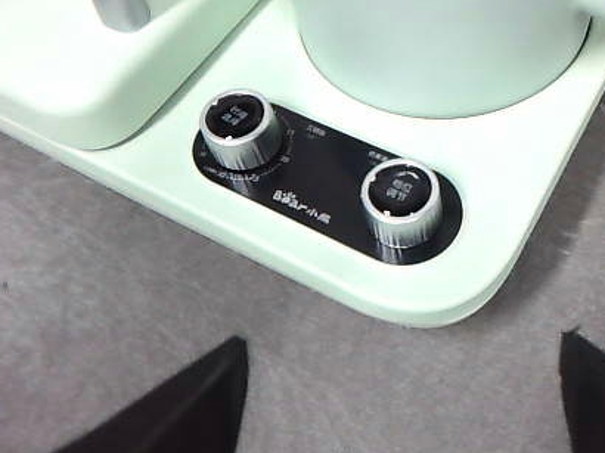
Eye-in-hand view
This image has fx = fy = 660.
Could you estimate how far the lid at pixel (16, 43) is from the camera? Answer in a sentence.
From the lens, the lid at pixel (16, 43) is about 32 centimeters away.
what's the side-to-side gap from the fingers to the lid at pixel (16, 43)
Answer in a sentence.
Laterally, the lid at pixel (16, 43) lies away from the gripper tips by 18 centimeters to the left.
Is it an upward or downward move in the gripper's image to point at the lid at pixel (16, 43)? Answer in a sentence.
To line up on the lid at pixel (16, 43), the camera view shows the gripper should go up.
